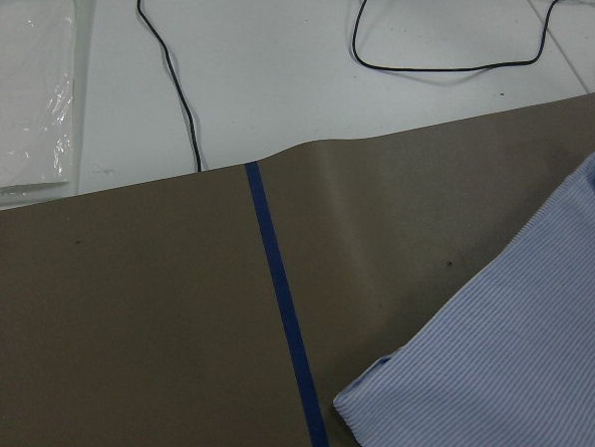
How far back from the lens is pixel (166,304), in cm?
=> 32 cm
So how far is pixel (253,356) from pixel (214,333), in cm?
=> 3 cm
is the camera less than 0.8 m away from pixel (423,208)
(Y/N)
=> Y
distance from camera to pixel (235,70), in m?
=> 0.54 m
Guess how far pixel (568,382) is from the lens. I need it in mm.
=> 293 mm
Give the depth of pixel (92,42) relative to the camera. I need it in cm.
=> 55 cm
